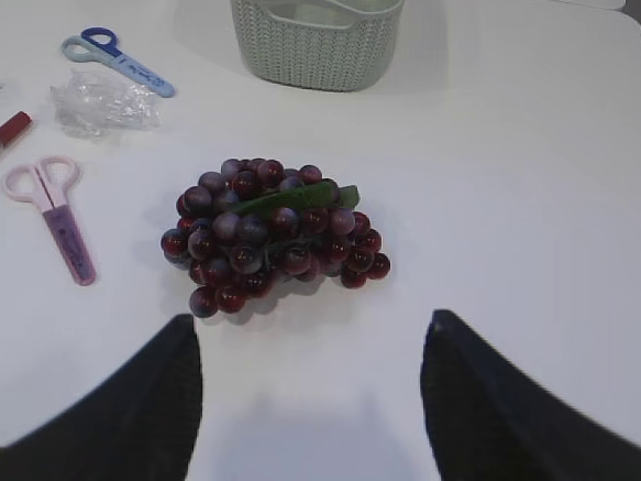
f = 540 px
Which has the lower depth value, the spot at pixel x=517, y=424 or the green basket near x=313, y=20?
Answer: spot at pixel x=517, y=424
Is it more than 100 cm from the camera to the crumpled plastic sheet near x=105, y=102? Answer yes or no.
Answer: No.
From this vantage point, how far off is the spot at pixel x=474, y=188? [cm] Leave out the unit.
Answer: 44.8
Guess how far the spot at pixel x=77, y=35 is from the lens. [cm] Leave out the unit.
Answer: 50.9
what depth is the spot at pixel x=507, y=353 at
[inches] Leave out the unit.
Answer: 14.5
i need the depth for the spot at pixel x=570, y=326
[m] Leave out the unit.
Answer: 0.383
